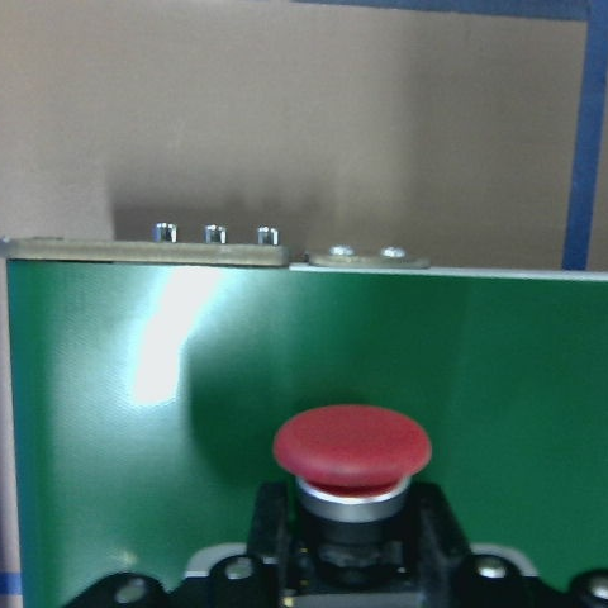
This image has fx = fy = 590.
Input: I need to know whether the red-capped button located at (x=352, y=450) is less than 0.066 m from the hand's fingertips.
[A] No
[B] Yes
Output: B
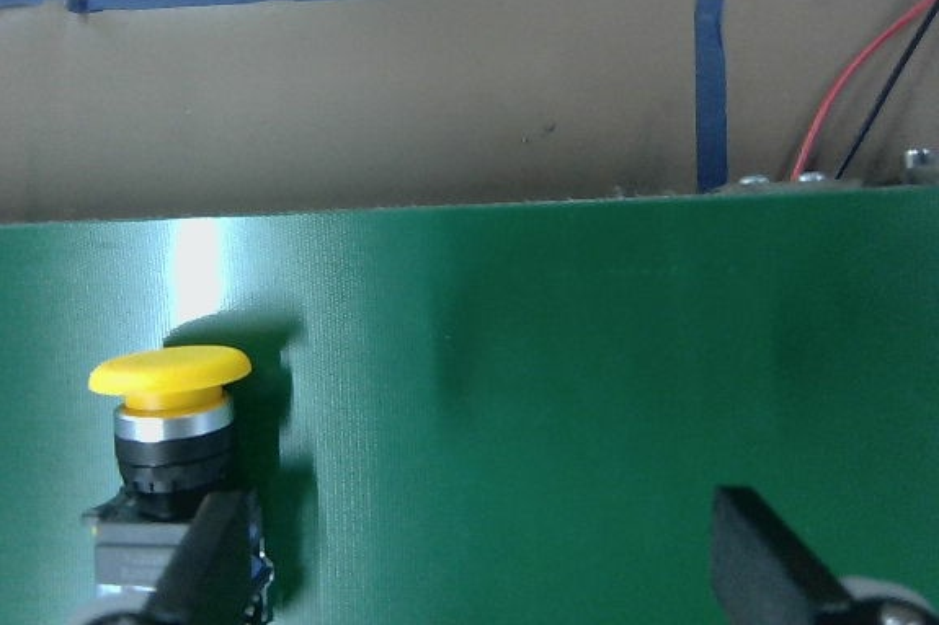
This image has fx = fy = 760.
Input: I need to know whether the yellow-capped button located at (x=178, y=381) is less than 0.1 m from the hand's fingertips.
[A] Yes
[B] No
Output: A
